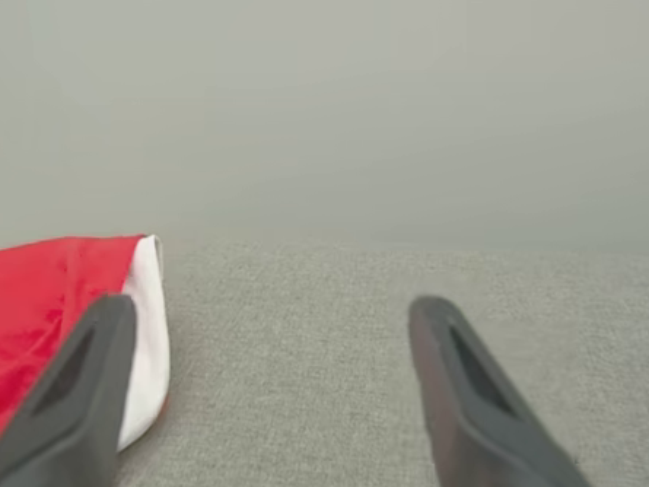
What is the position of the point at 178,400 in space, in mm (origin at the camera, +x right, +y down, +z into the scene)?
(-63, 68, 301)

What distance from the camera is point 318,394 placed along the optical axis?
30.1cm

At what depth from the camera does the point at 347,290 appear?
38.5 cm

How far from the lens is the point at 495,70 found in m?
0.661

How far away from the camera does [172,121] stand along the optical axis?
0.742 metres

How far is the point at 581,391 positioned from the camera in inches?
11.78

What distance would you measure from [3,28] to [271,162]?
31.2 centimetres

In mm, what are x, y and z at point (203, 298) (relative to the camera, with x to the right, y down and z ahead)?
(-65, 30, 379)

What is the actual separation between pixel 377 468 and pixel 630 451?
0.095 m

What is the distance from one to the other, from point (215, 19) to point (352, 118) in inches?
6.39

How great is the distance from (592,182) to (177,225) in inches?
16.91

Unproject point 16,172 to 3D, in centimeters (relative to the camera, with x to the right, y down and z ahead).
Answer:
(-35.4, -8.0, 80.6)

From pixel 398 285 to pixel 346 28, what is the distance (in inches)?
13.94

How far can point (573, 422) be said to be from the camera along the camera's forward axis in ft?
0.920

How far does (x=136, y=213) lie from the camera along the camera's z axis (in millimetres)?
796

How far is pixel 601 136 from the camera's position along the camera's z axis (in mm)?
670

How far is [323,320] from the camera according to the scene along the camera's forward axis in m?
0.355

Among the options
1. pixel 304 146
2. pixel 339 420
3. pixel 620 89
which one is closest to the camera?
pixel 339 420

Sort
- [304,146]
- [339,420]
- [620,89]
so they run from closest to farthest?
1. [339,420]
2. [620,89]
3. [304,146]

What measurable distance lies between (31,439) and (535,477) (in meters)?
0.055

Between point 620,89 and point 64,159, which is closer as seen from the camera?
point 620,89

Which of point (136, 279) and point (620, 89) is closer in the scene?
point (136, 279)
